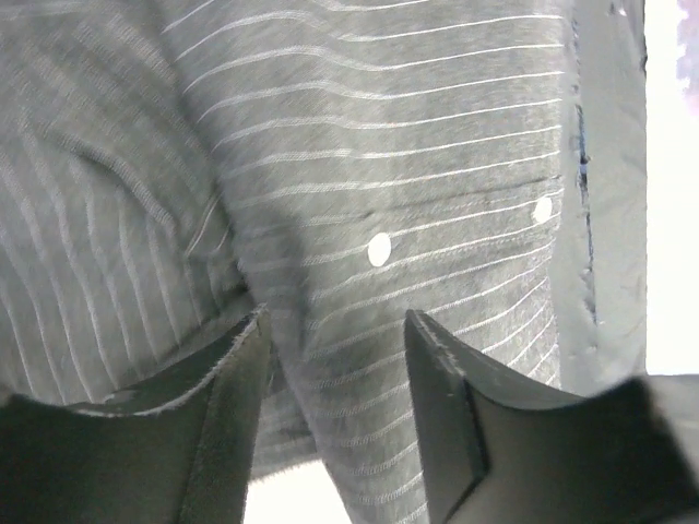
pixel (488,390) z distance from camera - 7.8 centimetres
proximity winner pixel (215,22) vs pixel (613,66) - Pixel (215,22)
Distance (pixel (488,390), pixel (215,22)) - 15.3 centimetres
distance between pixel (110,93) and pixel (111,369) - 12.3 centimetres
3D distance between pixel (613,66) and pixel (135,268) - 26.9 centimetres
